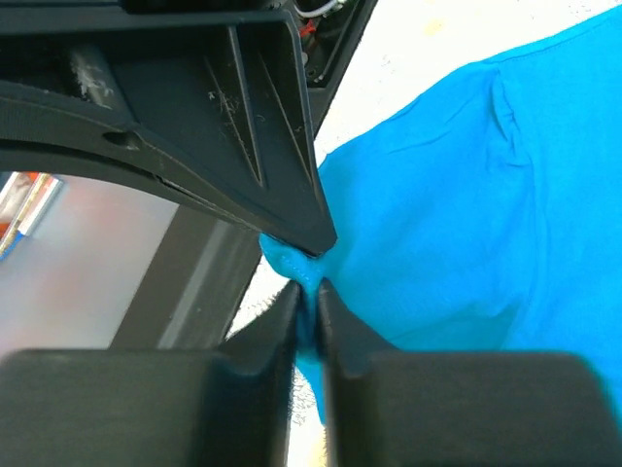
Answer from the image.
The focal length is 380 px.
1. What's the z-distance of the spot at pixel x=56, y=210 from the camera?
around 19.6 in
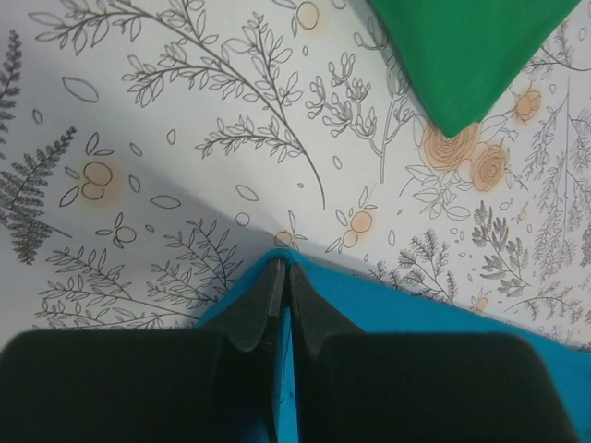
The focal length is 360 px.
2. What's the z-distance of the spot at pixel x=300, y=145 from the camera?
around 5.9 in
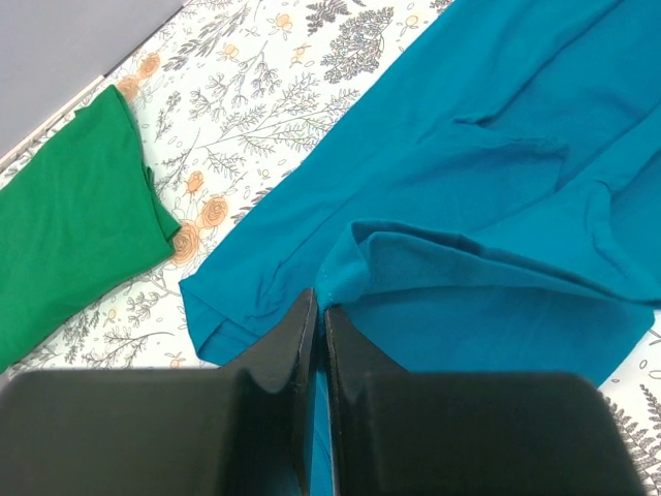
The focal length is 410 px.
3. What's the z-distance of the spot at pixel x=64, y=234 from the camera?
around 15.1 in
